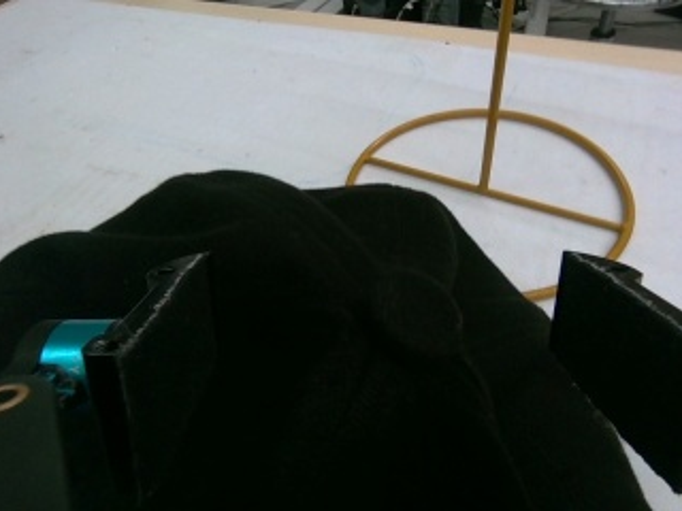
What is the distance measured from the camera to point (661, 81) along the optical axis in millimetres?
321

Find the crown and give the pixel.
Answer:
(312,320)

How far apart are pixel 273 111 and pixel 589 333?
307 mm

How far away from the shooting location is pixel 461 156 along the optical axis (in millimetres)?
292

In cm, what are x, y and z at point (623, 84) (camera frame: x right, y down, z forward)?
(19.8, -12.1, 32.5)

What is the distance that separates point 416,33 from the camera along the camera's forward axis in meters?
0.416

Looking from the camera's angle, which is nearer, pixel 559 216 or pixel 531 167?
pixel 559 216

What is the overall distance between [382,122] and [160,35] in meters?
0.299

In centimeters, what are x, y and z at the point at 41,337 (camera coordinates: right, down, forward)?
(-4.9, 1.3, 7.5)

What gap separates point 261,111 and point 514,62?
0.658ft

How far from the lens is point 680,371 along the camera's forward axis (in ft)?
0.227

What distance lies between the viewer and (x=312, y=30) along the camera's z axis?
0.440 meters

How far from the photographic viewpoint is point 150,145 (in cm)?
34.3

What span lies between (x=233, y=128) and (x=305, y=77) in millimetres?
83

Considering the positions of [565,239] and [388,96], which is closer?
[565,239]

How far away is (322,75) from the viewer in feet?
1.248

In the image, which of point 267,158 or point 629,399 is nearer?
point 629,399

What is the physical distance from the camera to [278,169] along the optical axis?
1.000 feet
